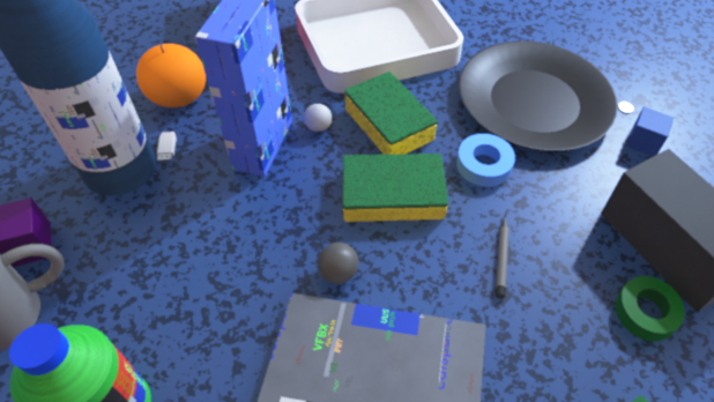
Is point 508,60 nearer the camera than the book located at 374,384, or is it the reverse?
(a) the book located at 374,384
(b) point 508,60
(a)
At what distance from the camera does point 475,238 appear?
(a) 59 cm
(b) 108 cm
(a)
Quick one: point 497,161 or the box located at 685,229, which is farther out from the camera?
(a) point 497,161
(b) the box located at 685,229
(a)
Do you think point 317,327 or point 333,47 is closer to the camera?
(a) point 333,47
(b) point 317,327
(b)
